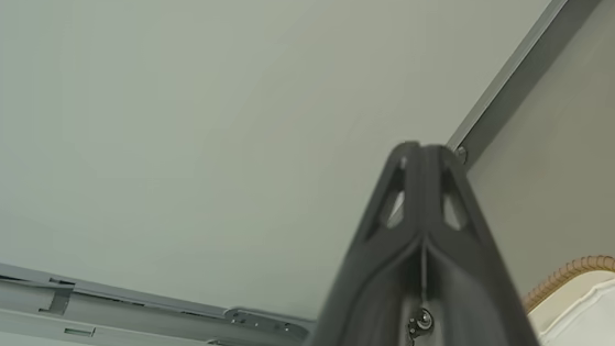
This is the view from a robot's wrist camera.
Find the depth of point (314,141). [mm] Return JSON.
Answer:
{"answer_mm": 755}
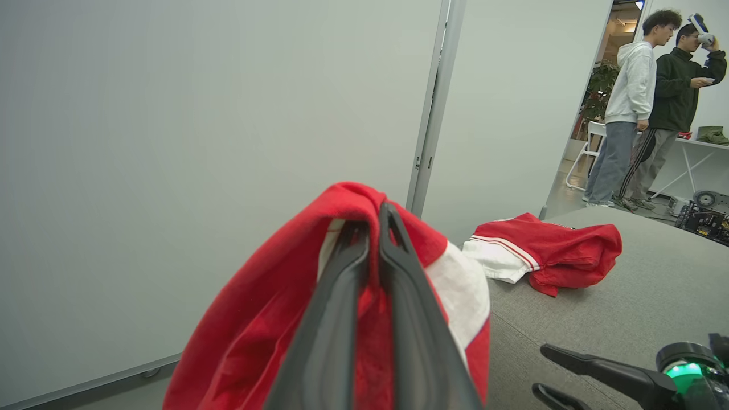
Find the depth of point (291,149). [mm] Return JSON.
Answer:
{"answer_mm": 574}
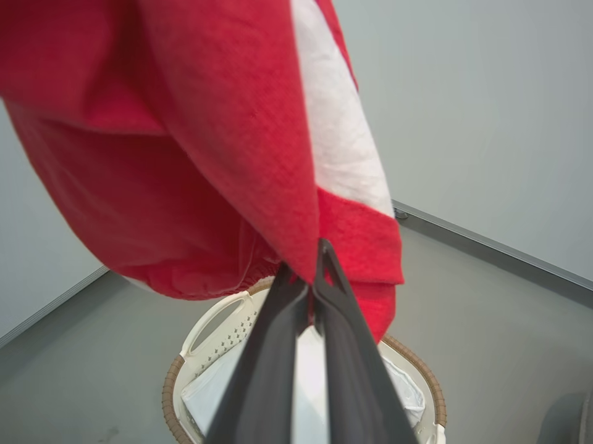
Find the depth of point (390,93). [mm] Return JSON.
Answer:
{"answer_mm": 544}
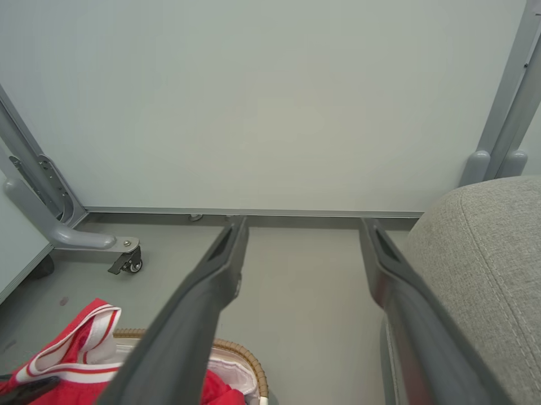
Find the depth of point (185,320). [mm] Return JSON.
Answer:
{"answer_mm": 70}
